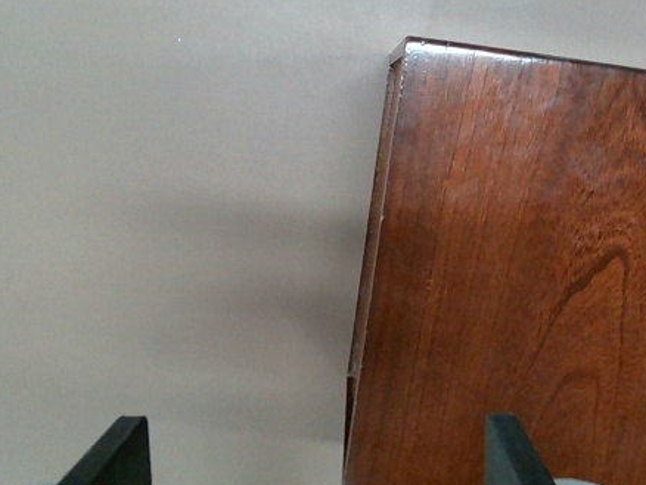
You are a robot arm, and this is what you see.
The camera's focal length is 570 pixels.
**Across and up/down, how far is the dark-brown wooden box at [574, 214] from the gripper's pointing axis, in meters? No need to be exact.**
Go 0.15 m to the right and 0.05 m up.

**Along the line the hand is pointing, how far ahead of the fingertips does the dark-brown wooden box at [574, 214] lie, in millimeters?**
Estimated 207 mm.

